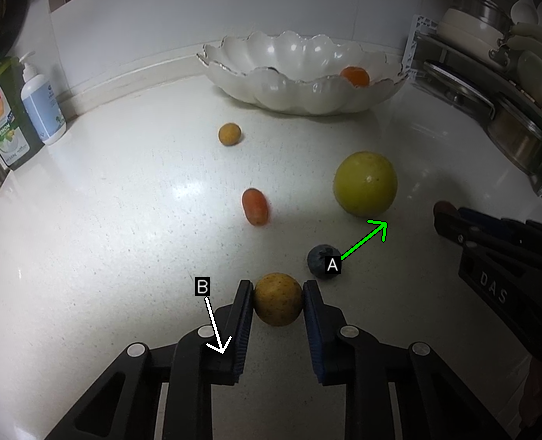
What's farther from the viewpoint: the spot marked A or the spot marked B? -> The spot marked A
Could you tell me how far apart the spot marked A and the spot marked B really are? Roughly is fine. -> About 15 centimeters
